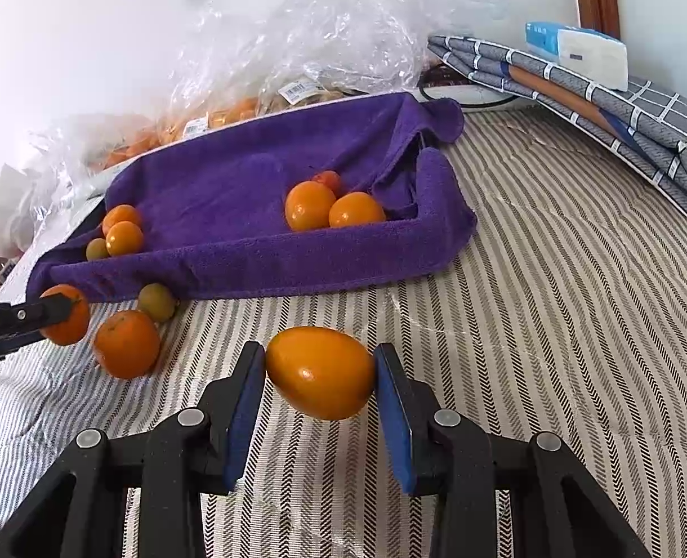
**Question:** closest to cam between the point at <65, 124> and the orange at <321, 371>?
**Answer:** Between the point at <65, 124> and the orange at <321, 371>, the lens is nearest to the orange at <321, 371>.

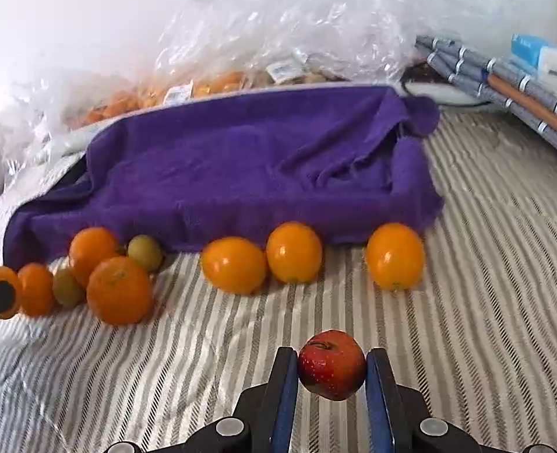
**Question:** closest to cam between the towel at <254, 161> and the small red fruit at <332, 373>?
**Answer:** Between the towel at <254, 161> and the small red fruit at <332, 373>, the lens is nearest to the small red fruit.

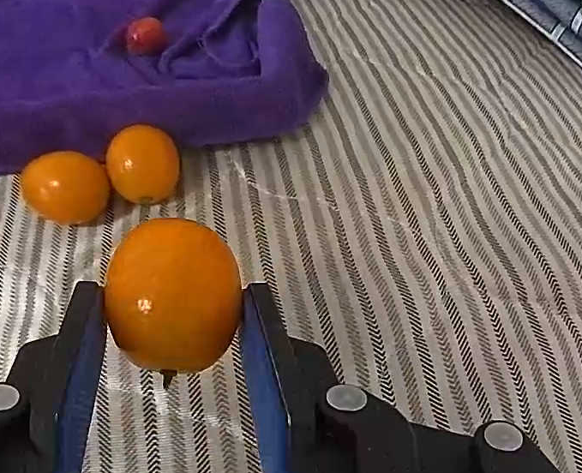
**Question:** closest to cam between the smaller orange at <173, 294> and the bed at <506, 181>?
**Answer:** Between the smaller orange at <173, 294> and the bed at <506, 181>, the lens is nearest to the smaller orange.

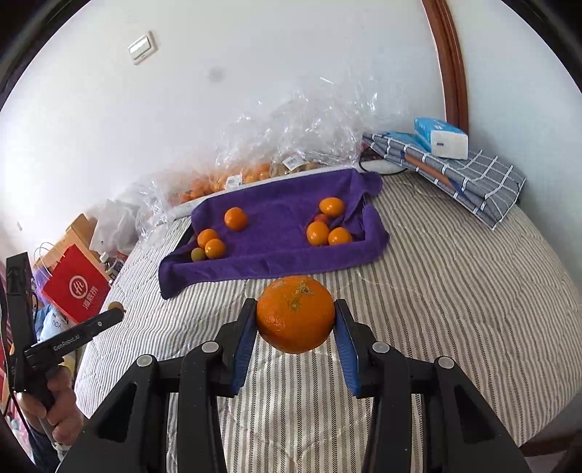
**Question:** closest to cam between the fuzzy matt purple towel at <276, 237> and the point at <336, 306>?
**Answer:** Between the fuzzy matt purple towel at <276, 237> and the point at <336, 306>, the lens is nearest to the point at <336, 306>.

